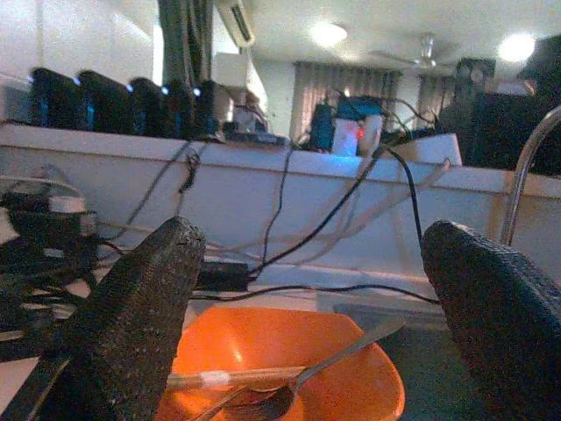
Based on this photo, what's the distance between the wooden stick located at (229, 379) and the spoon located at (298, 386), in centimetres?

~7 cm

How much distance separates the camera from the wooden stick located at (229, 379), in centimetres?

~27 cm

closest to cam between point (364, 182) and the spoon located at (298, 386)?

the spoon located at (298, 386)

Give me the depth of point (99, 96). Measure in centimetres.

~63 cm

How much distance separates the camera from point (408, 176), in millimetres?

~514 mm

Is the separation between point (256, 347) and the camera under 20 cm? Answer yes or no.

no

